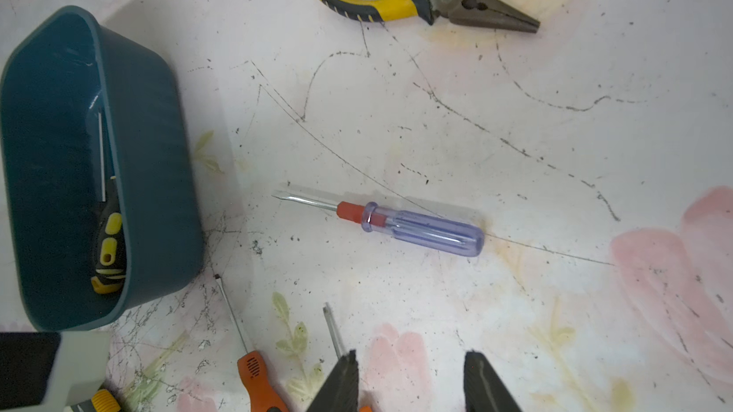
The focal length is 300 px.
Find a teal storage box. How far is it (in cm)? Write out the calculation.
Location: (141, 126)
Endpoints: (71, 5), (120, 317)
Size in the image = √((120 − 71)² + (317 − 5)²) = 316 px
Actual size ≈ 23.5 cm
Depth = focal length × actual size / size in the image = 300 × 23.5 / 316 = 22.3 cm
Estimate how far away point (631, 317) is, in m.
0.169
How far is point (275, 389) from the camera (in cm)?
25.4
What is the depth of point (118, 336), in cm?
32.5
